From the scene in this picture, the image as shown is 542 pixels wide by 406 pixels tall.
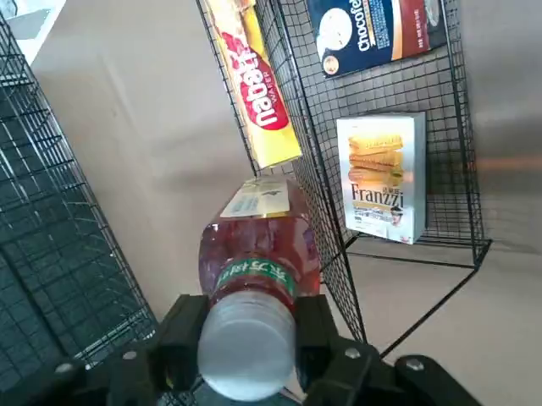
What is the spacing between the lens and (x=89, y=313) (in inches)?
63.02

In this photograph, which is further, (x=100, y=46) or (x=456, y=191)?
(x=100, y=46)

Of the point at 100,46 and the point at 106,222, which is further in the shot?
the point at 106,222

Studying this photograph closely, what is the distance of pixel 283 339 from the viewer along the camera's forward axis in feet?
0.372

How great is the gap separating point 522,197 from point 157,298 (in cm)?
137.0

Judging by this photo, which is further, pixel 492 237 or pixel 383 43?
pixel 492 237

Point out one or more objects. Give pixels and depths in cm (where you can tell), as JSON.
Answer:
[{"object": "dark biscuit box", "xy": [373, 29], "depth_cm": 32.4}, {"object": "Franzzi box", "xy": [380, 175], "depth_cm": 40.0}, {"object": "Oriental Leaf beverage", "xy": [259, 249]}, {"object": "yellow wafer pack", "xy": [251, 77], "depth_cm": 24.7}]

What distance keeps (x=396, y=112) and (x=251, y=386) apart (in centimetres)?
37.2

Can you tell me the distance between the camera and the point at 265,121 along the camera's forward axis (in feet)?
0.848

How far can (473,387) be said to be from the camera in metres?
0.498

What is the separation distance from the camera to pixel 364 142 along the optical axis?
39.6 cm

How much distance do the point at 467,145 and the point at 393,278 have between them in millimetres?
235

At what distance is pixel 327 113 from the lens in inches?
18.26

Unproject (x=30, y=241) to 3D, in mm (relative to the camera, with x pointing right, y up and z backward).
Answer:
(-1057, -153, -1413)

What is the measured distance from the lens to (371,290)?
0.553 meters

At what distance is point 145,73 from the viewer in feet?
2.432

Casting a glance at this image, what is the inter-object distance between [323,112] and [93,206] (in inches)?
54.25

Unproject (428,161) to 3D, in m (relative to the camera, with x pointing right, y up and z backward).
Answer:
(0.191, 0.055, -0.401)
